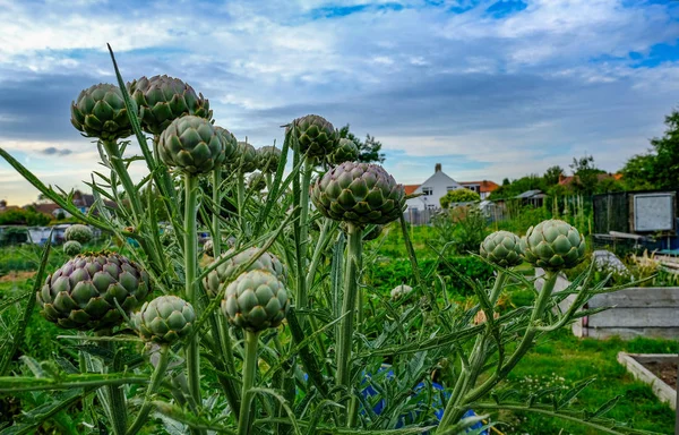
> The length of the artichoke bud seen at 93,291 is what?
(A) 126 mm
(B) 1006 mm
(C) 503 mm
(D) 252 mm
(A)
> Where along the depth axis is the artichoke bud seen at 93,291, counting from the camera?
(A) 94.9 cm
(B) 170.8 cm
(A)
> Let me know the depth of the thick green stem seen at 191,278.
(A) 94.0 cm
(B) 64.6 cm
(A)
